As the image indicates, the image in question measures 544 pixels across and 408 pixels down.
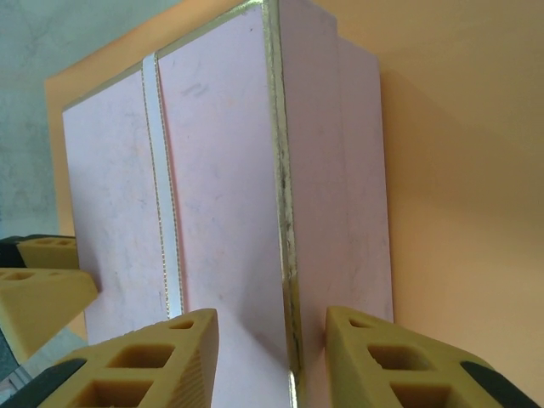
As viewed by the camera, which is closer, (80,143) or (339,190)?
(339,190)

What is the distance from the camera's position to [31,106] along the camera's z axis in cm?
39.8

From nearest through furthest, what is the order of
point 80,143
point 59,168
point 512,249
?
1. point 512,249
2. point 80,143
3. point 59,168

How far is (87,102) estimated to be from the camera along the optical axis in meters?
0.153

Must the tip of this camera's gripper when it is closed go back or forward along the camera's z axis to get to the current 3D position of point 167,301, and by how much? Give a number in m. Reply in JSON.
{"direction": "forward", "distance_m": 0.033}

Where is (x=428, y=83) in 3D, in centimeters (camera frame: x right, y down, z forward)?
(6.1, -4.6, 12.9)

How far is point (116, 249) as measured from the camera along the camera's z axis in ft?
0.490

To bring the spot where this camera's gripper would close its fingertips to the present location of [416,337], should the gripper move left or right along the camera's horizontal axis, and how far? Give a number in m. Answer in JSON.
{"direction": "right", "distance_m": 0.032}

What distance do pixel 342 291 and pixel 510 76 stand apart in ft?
0.303

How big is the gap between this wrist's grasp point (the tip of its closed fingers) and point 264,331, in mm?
3

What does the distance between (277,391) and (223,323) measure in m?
0.025

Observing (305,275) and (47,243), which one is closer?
(305,275)

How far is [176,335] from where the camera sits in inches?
2.94

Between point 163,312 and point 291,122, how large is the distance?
0.297ft

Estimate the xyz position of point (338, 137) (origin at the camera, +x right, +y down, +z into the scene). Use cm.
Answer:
(2.2, -2.0, 10.6)

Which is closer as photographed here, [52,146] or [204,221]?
[204,221]

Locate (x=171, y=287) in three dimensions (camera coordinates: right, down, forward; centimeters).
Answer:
(-3.7, 3.2, 12.4)

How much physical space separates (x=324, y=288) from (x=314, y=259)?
11mm

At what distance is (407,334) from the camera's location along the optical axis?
0.243 ft

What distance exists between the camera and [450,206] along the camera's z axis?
12.8 cm

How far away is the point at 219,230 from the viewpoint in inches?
3.98

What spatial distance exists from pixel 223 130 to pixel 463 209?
0.308ft

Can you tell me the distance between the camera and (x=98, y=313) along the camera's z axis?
0.553 ft

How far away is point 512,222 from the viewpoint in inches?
4.58

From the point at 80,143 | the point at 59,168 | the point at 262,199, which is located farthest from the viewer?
the point at 59,168

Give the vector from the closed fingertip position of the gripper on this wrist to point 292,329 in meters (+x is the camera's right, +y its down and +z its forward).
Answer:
(0.005, -0.001, -0.007)

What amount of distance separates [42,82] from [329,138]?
0.397 m
